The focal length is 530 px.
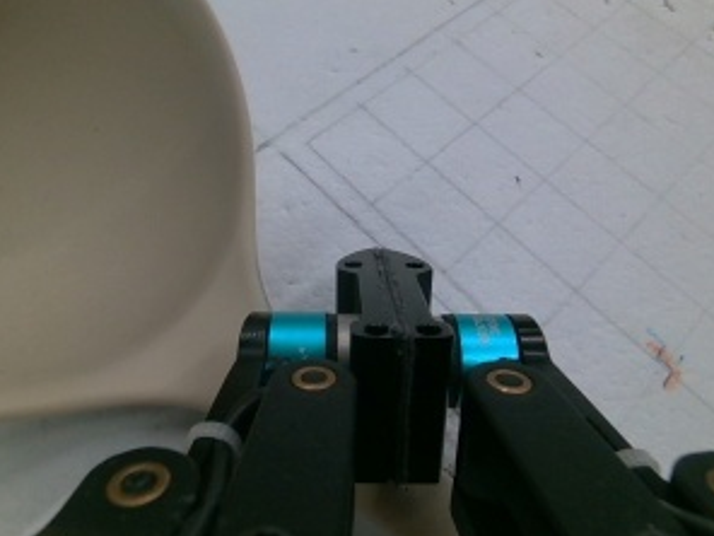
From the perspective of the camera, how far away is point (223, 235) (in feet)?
0.34

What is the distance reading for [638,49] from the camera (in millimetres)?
164

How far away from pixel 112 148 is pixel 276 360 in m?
0.06

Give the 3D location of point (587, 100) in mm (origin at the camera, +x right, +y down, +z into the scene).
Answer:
(65, -47, 152)

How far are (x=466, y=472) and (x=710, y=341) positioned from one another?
0.08 metres

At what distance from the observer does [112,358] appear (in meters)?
0.09

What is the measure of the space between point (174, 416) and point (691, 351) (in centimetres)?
11.1

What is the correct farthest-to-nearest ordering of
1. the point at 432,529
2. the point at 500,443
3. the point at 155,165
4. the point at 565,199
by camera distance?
the point at 565,199 → the point at 155,165 → the point at 432,529 → the point at 500,443

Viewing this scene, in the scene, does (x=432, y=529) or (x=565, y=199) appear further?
(x=565, y=199)

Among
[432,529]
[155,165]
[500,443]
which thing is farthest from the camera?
[155,165]

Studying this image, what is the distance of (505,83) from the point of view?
0.15 meters

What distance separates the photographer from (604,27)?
167 millimetres

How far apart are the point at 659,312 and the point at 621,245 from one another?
0.060 ft

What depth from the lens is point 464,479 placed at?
0.07m

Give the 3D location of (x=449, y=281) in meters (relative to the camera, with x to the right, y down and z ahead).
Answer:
(0.021, 0.003, 0.121)

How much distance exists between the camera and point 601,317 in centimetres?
12.1

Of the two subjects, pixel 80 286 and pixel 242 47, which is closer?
pixel 80 286

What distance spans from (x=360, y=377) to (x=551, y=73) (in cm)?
12.0

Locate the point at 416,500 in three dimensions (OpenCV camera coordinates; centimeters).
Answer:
(0.9, 3.8, 8.5)

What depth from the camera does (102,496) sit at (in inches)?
2.06

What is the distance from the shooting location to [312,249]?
12.0cm

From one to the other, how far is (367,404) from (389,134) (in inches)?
3.25

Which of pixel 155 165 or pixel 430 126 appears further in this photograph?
pixel 430 126
